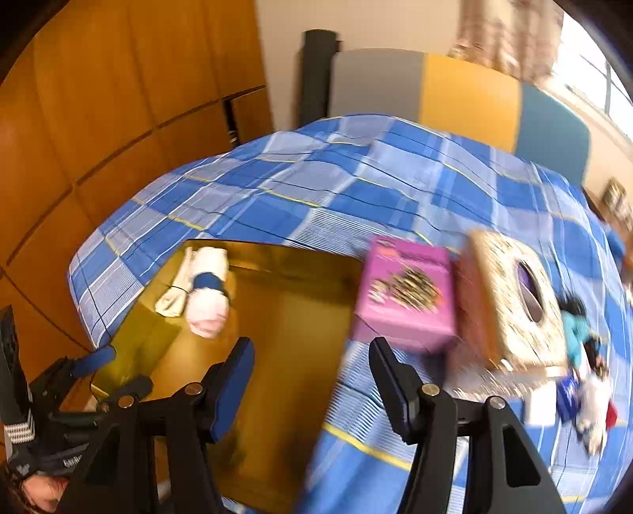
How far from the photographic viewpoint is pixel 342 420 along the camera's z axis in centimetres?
20.9

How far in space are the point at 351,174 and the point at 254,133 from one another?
0.96 meters

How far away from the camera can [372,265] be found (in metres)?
0.26

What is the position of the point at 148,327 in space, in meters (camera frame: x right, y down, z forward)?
(-0.238, 0.074, 0.292)

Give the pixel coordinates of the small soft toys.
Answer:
(589, 383)

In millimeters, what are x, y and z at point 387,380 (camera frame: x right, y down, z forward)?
(28, 38, 79)

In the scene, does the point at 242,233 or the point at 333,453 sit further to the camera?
the point at 242,233

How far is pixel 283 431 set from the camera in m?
0.21

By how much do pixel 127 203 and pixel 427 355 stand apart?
2.980 ft

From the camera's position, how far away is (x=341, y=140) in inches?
25.73

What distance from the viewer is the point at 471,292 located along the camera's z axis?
0.21m

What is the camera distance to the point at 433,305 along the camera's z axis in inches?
8.68

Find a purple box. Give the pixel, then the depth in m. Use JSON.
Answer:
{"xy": [407, 293], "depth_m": 0.233}

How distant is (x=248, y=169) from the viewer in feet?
2.00

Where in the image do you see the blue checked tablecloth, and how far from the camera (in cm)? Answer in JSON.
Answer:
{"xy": [316, 190], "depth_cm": 48.4}

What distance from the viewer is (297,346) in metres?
0.27

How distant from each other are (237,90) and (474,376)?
1.41 metres

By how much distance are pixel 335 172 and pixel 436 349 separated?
17.53 inches

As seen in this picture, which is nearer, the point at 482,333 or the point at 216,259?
the point at 482,333

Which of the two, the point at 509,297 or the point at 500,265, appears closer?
the point at 509,297
